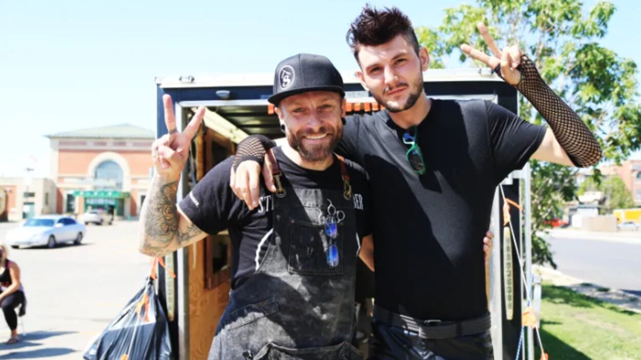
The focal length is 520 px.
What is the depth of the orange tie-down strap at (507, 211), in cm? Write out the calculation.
Edge pixels: (504, 197), (504, 225)
Physical size ≈ 18.9 cm
Size in pixels = 225 − 197 = 28 px
Depth = focal length × physical size / size in pixels = 520 × 18.9 / 28 = 351.0 cm
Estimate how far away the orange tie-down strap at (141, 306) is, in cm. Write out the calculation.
Edge pixels: (146, 293), (143, 321)
Physical size ≈ 19.4 cm
Size in pixels = √((146 − 143)² + (321 − 293)²) = 28 px
Depth = focal length × physical size / size in pixels = 520 × 19.4 / 28 = 360.3 cm
